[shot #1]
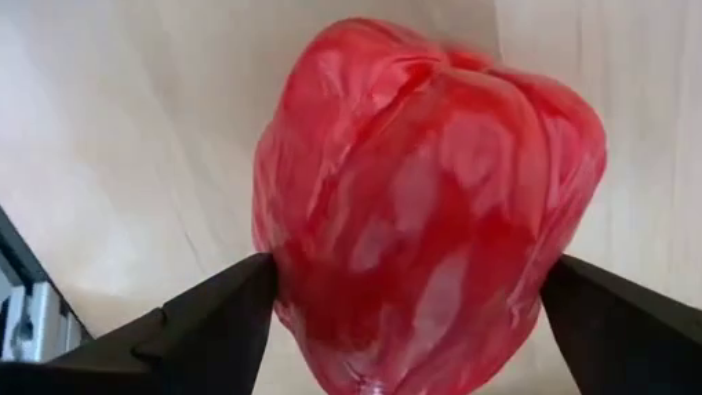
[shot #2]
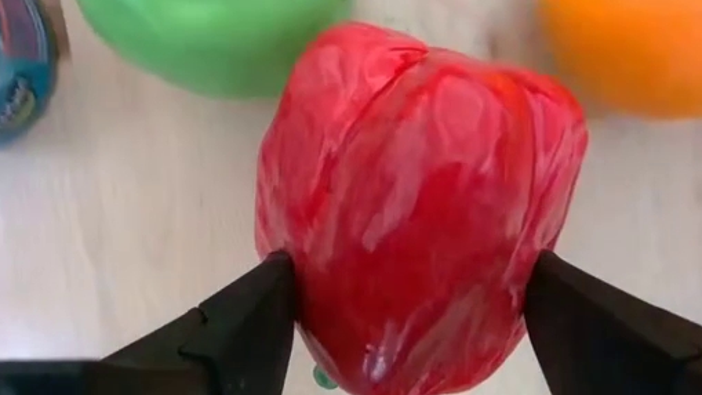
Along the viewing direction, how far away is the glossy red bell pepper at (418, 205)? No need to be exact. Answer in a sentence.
In camera coordinates, the glossy red bell pepper at (418, 205) has a depth of 8 cm.

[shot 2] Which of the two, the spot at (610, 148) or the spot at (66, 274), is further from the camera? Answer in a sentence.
From the camera's viewpoint, the farther of the spot at (610, 148) and the spot at (66, 274) is the spot at (66, 274).

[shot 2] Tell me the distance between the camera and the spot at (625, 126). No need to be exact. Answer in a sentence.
The distance between the camera and the spot at (625, 126) comes out to 16 cm.

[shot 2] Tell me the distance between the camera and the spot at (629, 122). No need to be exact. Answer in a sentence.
Measured from the camera, the spot at (629, 122) is 16 cm away.

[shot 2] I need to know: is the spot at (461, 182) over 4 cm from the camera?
yes

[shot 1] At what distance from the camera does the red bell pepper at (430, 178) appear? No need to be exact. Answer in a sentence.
Measured from the camera, the red bell pepper at (430, 178) is 8 cm away.

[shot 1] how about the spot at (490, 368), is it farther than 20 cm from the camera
no

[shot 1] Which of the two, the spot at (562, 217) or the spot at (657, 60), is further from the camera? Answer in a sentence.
Between the spot at (562, 217) and the spot at (657, 60), the more distant from the lens is the spot at (657, 60).

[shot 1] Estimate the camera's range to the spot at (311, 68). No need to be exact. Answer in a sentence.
From the look of it, the spot at (311, 68) is 9 cm from the camera.

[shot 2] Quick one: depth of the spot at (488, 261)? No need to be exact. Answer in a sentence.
Measured from the camera, the spot at (488, 261) is 9 cm away.

